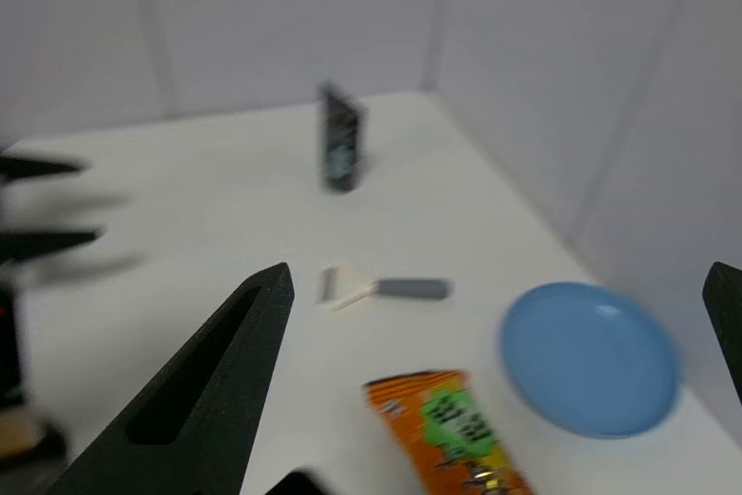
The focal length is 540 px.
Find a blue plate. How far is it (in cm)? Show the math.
Location: (588, 352)
Edges: (504, 320), (673, 401)
Apparent size = √((673 - 504)² + (401 - 320)²) = 187 px
Physical size ≈ 20.0 cm
Depth = focal length × physical size / apparent size = 540 × 20.0 / 187 = 57.8 cm
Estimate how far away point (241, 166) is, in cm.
71.6
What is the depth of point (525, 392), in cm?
54.4
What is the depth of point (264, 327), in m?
0.10
